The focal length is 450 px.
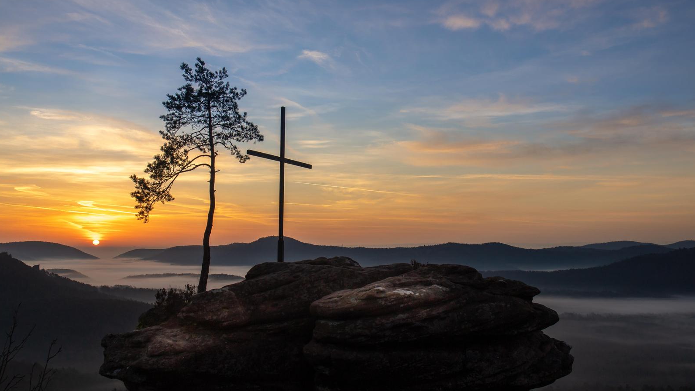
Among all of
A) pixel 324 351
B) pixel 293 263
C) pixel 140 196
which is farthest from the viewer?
pixel 140 196

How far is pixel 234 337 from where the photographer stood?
19.1 metres

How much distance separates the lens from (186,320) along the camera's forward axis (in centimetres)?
1960

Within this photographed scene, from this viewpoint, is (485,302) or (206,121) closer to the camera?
(485,302)

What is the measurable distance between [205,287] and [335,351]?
51.6ft

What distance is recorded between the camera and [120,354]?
18540 mm

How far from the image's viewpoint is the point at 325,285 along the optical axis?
2113 cm

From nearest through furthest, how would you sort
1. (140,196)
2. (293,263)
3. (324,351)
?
1. (324,351)
2. (293,263)
3. (140,196)

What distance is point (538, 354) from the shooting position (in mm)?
20192

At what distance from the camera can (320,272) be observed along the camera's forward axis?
21.7 m

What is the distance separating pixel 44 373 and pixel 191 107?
30.1 m

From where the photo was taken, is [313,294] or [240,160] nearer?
[313,294]

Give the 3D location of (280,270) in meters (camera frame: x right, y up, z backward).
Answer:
(-3.30, -3.66, -22.15)

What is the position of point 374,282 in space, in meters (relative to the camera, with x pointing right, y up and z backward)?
(1.22, -3.98, -21.11)

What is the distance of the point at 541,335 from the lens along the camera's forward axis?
21502 mm

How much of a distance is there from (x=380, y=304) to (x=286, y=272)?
5700mm

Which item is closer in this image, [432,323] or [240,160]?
[432,323]

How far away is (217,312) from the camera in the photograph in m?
19.4

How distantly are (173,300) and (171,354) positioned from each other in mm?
8657

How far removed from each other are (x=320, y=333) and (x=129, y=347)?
324 inches

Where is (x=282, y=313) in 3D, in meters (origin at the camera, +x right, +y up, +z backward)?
(-2.89, -5.19, -19.96)

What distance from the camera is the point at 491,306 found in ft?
61.6

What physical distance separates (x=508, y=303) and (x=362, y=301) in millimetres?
6183
